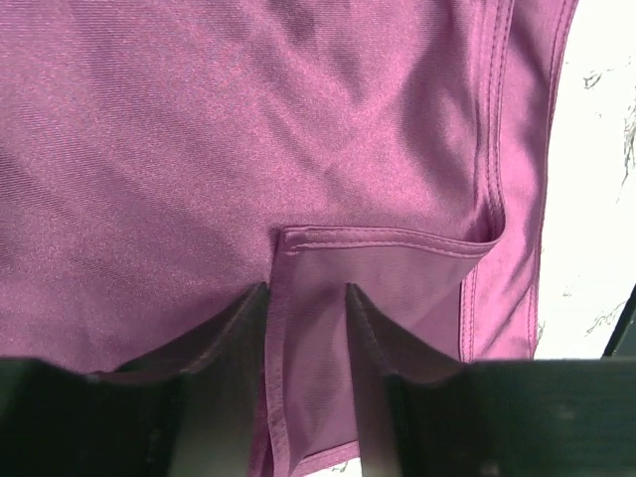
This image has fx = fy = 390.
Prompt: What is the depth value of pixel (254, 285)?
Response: 14.2 cm

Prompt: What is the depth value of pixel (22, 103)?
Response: 10.6 cm

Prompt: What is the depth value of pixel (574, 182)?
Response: 20.6 cm

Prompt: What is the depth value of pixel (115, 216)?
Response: 12.3 cm

